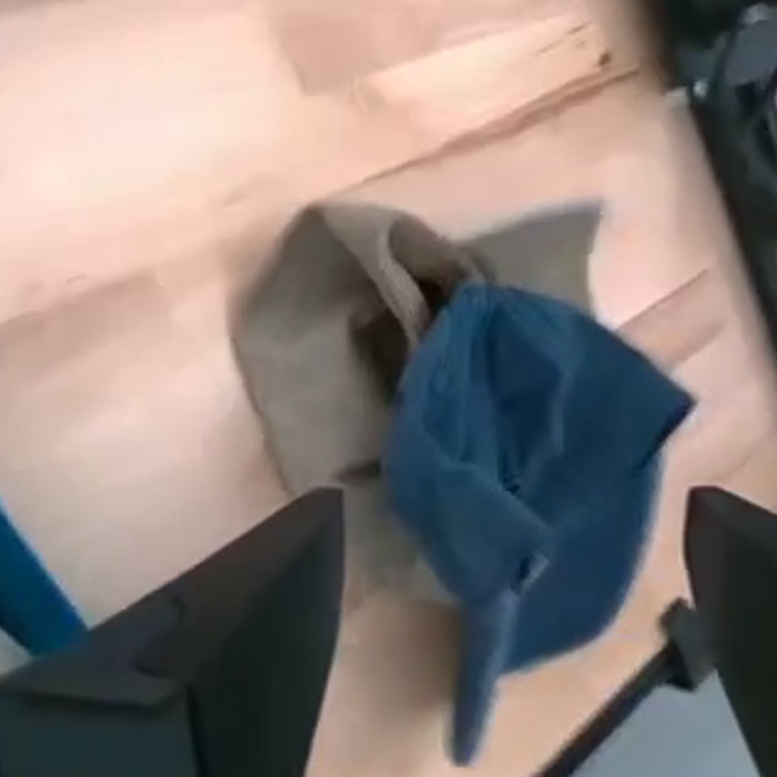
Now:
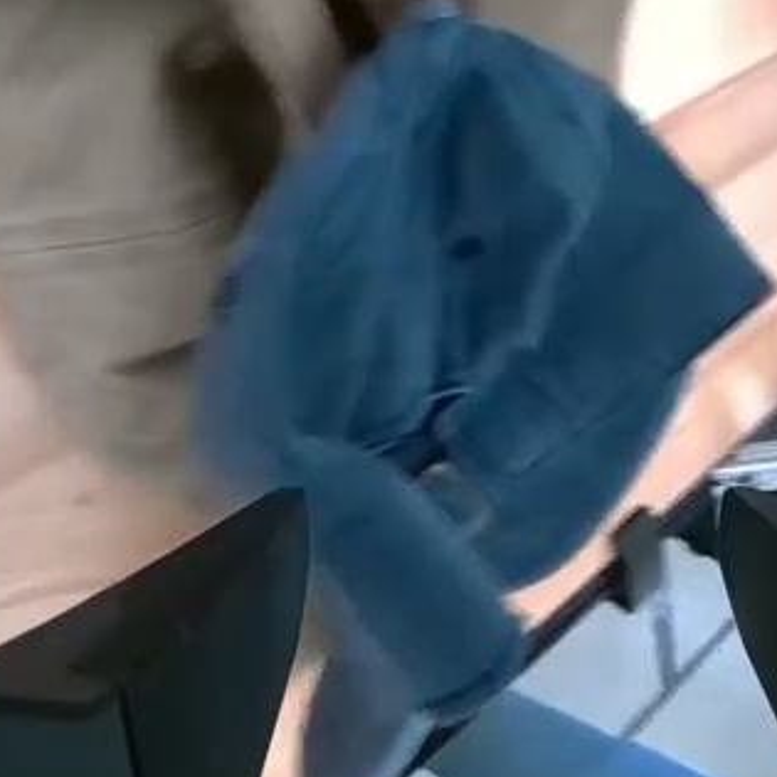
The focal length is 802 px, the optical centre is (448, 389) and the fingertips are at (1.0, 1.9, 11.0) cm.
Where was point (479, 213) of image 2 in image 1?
[513, 381]
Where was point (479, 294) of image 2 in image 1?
[520, 427]
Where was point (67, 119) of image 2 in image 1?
[307, 354]
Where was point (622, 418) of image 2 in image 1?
[620, 497]
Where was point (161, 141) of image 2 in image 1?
[350, 360]
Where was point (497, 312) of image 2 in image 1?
[532, 436]
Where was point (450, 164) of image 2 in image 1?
[491, 355]
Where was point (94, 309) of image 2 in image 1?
[323, 446]
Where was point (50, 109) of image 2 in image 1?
[299, 351]
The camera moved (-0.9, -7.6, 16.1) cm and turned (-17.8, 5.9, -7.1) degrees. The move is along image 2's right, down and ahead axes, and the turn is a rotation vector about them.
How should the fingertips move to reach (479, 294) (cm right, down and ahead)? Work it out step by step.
Same point in image 1: (520, 427)
Lens distortion: small
With the camera's turn undone = (520, 427) rotated by (17.8, -5.9, 7.1) degrees = (448, 177)
Shift in y = 177 - 294 = -117 px
Pixels from centre = 177 - 389 = -212 px
Depth = (focal length * move down - pixels from centre * move ahead) / shift = (802 * (-7.6) - (-212) * 16.1) / (-117) = (-6095.2 - (-3413.2)) / (-117) = -2682 / (-117) = 22.9 cm
Right of the camera = (x - centre x) * depth / focal length = (479 - 448) * 22.9 / 802 = 0.9 cm
Down from the camera = (y - centre y) * depth / focal length = (294 - 389) * 22.9 / 802 = -2.7 cm
From the fingertips = (right, down, depth) - fingertips = (0.9, -2.7, 22.9) - (1.0, 1.9, 11.0) = (-0.1, -4.6, 11.9) cm
Between the fingers? no
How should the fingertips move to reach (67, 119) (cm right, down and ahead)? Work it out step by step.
Same point in image 1: (307, 354)
Lens distortion: small
With the camera's turn undone = (307, 354) rotated by (17.8, -5.9, 7.1) degrees = (229, 64)
Shift in x = 229 - 67 = 162 px
Pixels from centre = 229 - 448 = -219 px
Depth = (focal length * move right - pixels from centre * move ahead) / shift = (802 * (-0.9) - (-219) * 16.1) / 162 = (-721.8 - (-3525.9)) / 162 = 2804.1 / 162 = 17.3 cm
Right of the camera = (x - centre x) * depth / focal length = (67 - 448) * 17.3 / 802 = -8.2 cm
Down from the camera = (y - centre y) * depth / focal length = (119 - 389) * 17.3 / 802 = -5.8 cm
From the fingertips = (right, down, depth) - fingertips = (-8.2, -5.8, 17.3) - (1.0, 1.9, 11.0) = (-9.2, -7.7, 6.3) cm
Between the fingers? no
